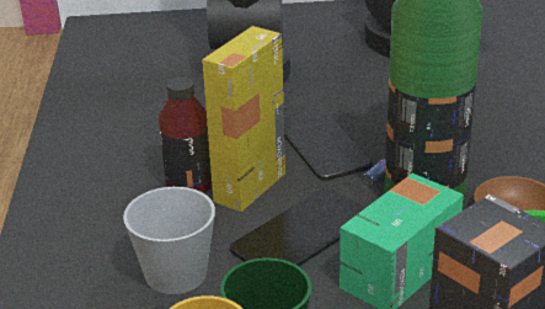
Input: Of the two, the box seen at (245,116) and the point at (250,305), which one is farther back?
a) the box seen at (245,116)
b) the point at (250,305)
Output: a)
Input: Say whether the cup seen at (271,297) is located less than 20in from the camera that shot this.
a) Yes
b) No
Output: b)
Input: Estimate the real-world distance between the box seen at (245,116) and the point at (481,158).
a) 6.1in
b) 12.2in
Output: b)
